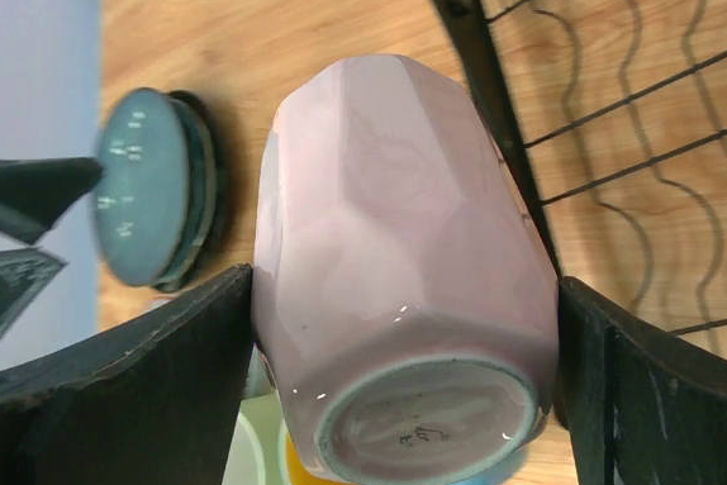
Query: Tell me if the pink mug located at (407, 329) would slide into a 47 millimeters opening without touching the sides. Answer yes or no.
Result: no
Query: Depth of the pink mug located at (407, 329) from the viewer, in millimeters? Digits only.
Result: 99
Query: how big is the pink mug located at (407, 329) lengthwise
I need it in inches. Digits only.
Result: 4.7
